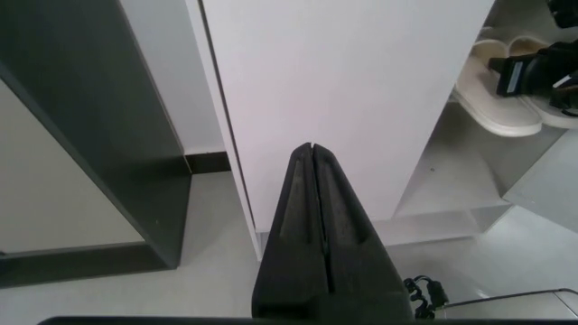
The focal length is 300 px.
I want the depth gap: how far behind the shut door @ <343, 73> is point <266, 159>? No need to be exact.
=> 9 centimeters
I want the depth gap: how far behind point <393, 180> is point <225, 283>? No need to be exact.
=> 15 centimeters
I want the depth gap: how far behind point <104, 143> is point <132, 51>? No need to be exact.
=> 10 centimeters
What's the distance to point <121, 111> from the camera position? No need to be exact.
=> 44 centimeters
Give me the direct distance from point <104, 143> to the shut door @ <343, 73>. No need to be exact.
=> 32 centimeters
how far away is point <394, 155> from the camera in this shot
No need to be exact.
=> 39 centimeters
